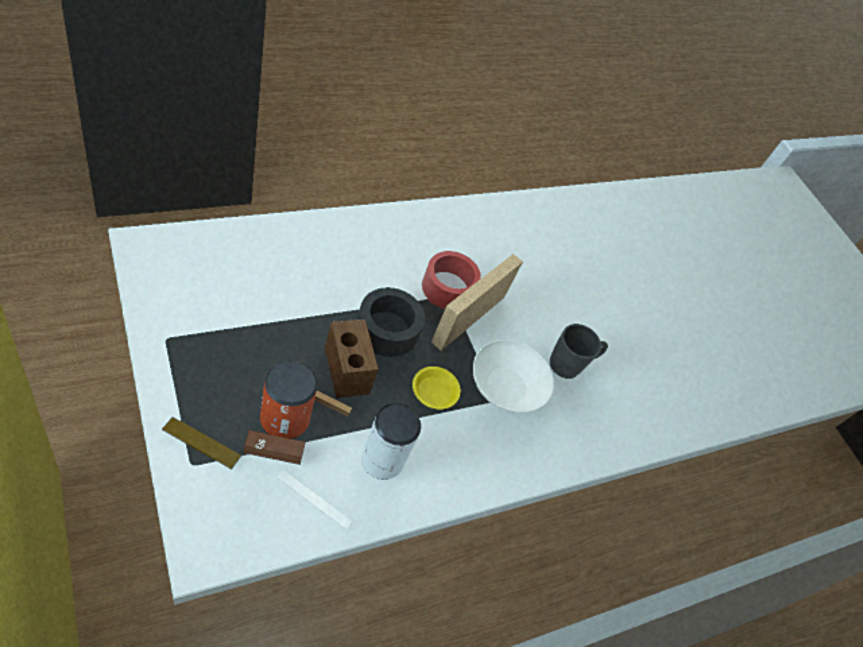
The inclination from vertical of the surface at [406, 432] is 89°.
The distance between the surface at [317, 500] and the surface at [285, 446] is 0.09 m.
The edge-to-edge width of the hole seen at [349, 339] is 0.03 m.
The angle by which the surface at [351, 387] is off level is 90°.
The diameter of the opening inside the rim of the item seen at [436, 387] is 0.07 m.
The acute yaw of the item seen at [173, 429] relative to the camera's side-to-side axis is 25°.
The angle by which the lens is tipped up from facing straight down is 39°.
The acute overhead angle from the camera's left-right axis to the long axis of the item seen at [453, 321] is 49°.
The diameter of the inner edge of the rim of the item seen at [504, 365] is 0.14 m.
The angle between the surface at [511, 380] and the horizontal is 0°.
